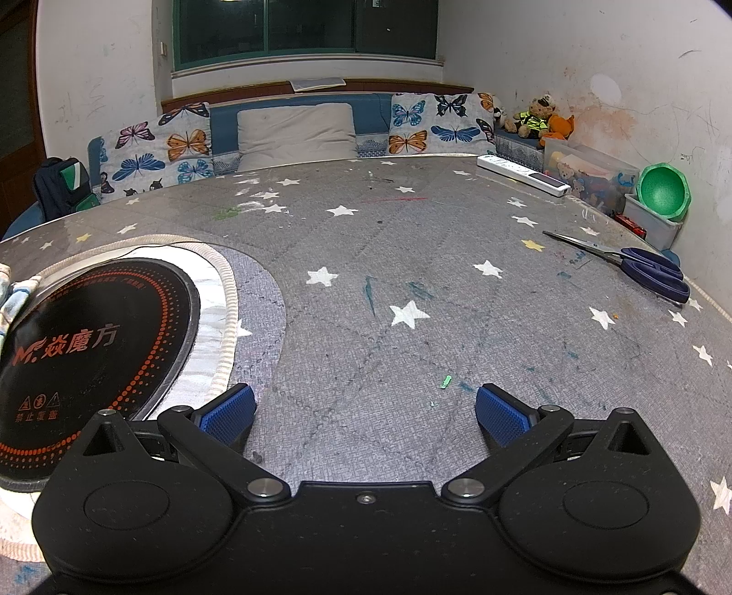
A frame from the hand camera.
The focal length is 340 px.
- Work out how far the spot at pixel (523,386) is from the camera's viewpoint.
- 16.7 cm
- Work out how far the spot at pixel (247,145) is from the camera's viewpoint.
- 150.7 cm
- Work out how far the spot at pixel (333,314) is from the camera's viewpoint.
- 21.4 cm
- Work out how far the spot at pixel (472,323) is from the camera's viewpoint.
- 20.8 cm
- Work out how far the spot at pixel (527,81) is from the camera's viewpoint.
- 159.7 cm
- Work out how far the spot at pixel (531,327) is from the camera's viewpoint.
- 20.4 cm
